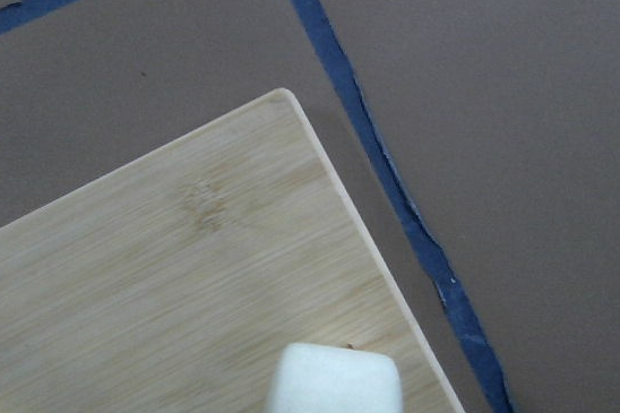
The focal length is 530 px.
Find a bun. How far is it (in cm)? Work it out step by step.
Pixel: (330, 412)
Endpoints: (266, 405), (402, 405)
Size in pixels = 402 - 266 = 136 px
Real size ≈ 3.4 cm
Depth = focal length * real size / size in pixels = 530 * 3.4 / 136 = 13.2 cm
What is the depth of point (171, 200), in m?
0.17
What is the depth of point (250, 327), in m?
0.17
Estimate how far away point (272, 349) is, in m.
0.17
